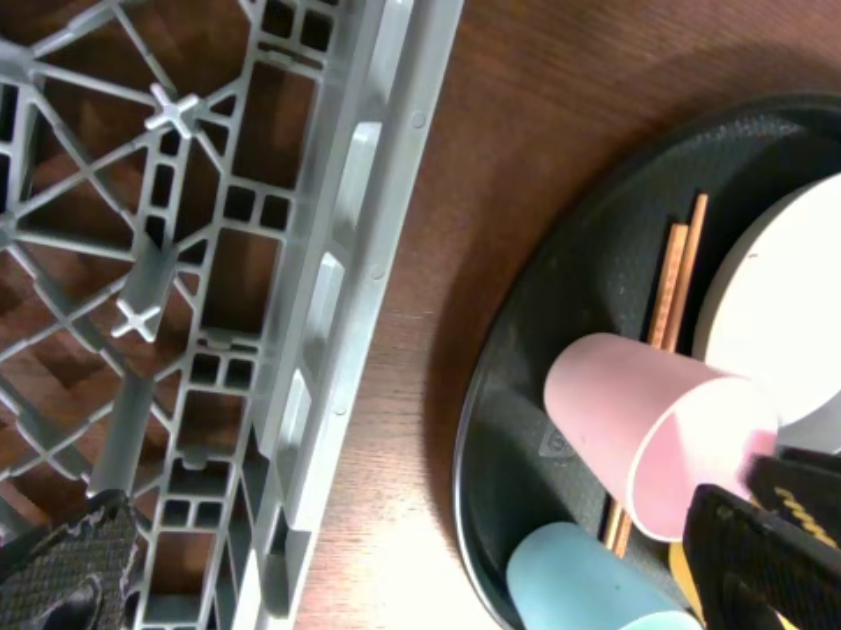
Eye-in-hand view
If the pink cup were slid straight up to the top edge of the photo, would it still be in the right half?
1. yes
2. no
Answer:
1
Is the pink cup less or more of a hazard to an arm working on the right side of the view than to one on the left?
1. less
2. more
Answer:
2
